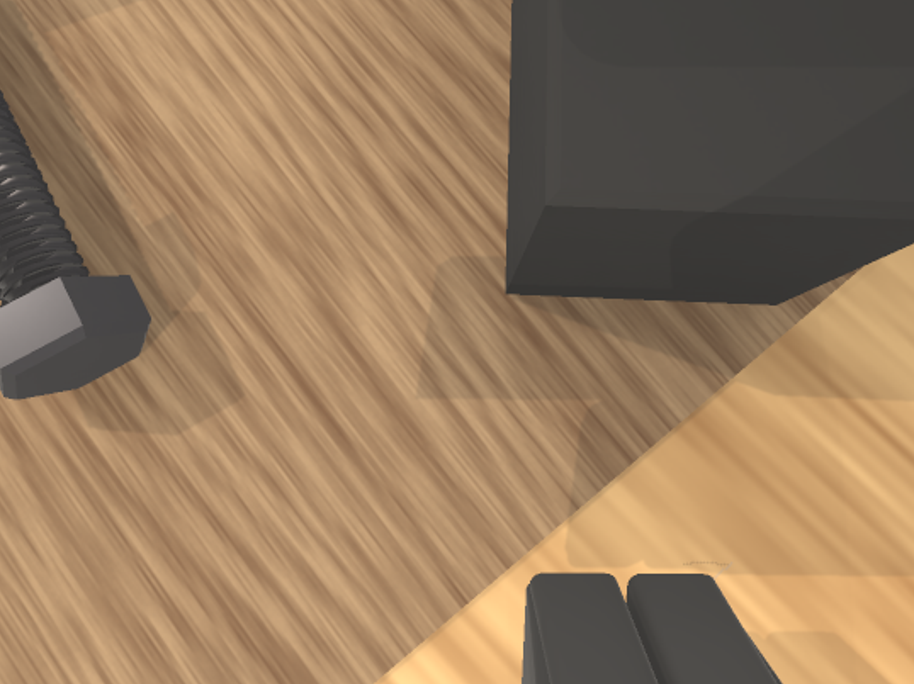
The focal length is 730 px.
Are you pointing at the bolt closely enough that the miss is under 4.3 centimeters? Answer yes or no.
No.
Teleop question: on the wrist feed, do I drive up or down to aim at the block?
Up.
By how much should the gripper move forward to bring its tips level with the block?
0.7 centimeters.
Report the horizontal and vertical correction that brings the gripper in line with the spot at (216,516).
Left by 5.0 centimeters / up by 0.1 centimeters.
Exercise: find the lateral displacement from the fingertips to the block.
Right by 0.8 centimeters.
